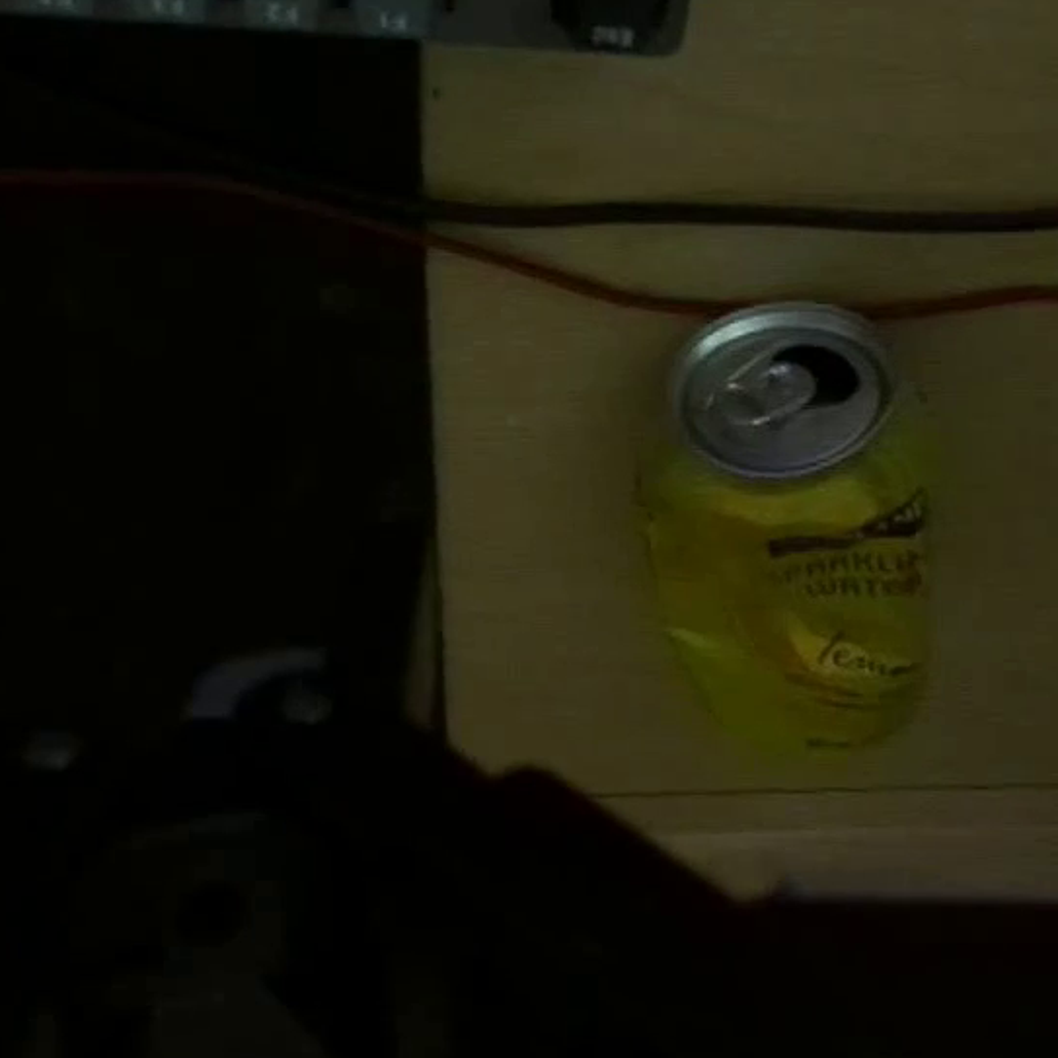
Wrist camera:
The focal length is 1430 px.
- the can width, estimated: 72 millimetres
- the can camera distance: 349 millimetres
